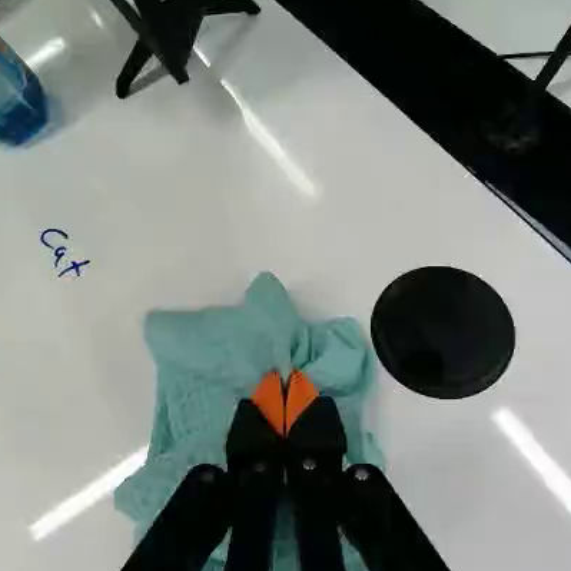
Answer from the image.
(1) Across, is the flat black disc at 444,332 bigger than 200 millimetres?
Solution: no
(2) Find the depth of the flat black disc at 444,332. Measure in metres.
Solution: The flat black disc at 444,332 sits about 0.221 metres away.
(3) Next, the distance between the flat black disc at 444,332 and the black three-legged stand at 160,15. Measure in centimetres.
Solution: Approximately 27.8 centimetres.
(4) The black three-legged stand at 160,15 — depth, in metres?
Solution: 0.218 metres.
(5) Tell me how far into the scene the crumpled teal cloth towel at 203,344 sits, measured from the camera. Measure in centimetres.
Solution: It's about 20.1 centimetres away.
